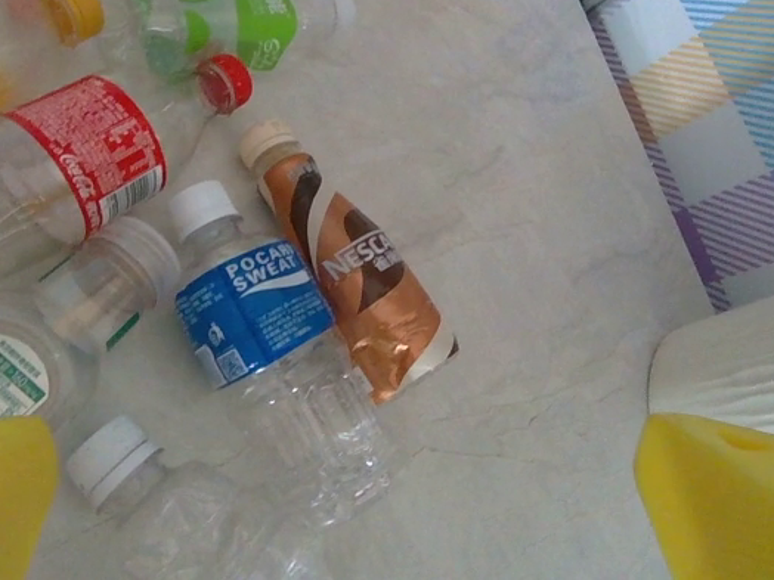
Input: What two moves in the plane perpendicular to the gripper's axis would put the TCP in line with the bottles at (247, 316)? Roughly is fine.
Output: Left by 4 centimeters, then down by 7 centimeters
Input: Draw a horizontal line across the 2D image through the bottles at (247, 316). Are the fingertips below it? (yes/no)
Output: Yes
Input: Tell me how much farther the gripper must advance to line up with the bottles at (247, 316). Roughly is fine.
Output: About 13 centimeters
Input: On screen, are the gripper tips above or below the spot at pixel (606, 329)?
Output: Below
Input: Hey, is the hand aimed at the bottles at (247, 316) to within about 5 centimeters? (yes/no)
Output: No
